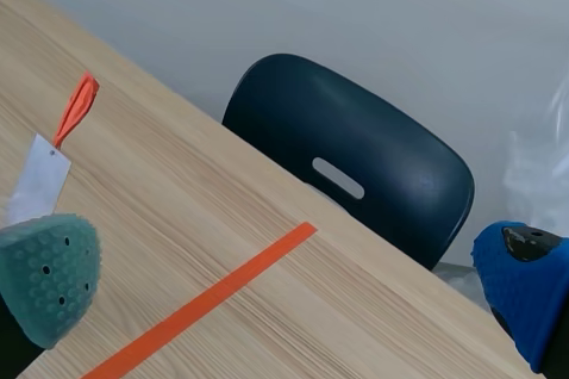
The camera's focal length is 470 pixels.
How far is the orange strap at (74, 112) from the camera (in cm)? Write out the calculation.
True size ≈ 5.3 cm
Opposite edges: (56, 146), (93, 79)
Apparent size = √((93 − 56)² + (146 − 79)²) = 77 px
Distance from the camera = focal length × true size ÷ apparent size = 470 × 5.3 ÷ 77 = 32.4 cm
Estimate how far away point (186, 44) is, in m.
1.11
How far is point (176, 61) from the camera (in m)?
1.13
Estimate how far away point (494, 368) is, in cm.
50.4
